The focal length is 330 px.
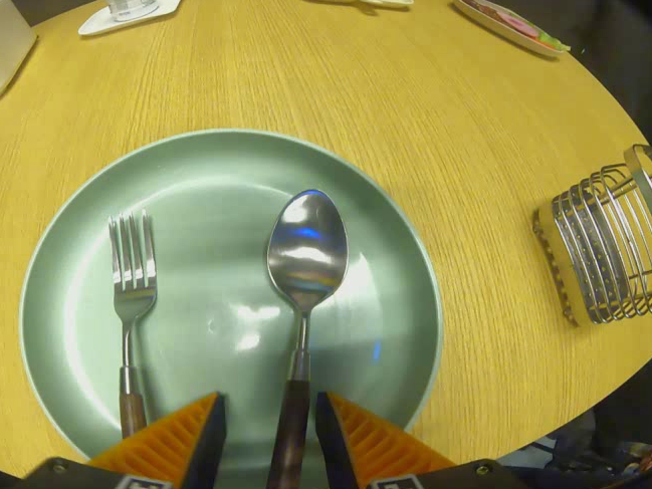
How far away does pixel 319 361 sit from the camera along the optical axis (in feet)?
0.455

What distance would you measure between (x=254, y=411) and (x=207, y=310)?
0.189 feet

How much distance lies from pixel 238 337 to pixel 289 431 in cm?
5.3

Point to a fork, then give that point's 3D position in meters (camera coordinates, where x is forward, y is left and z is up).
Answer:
(133, 271), at (0.137, 0.091, -0.013)

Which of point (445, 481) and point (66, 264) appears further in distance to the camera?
point (66, 264)

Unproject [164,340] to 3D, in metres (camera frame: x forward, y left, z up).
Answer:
(0.131, 0.073, -0.050)

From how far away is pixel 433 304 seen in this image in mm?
131

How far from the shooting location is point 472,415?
141 millimetres

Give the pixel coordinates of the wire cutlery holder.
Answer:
(617, 242)

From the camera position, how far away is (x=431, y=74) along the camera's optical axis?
248 millimetres

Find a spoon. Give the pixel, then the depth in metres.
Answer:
(305, 252), 0.144 metres

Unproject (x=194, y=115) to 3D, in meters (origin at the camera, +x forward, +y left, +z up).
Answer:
(0.190, 0.083, 0.100)

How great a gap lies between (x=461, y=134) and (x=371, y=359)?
190 millimetres

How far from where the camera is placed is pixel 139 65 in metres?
0.211

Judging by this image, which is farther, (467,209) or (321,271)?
(467,209)

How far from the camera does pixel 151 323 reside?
13.3 centimetres

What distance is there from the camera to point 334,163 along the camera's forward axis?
0.476 ft

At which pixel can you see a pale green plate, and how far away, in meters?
(376, 232), 0.149 meters

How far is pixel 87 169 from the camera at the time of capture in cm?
16.6

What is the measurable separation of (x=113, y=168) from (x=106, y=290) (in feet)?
0.229

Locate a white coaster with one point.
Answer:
[168,4]

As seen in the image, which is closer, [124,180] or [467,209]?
[124,180]
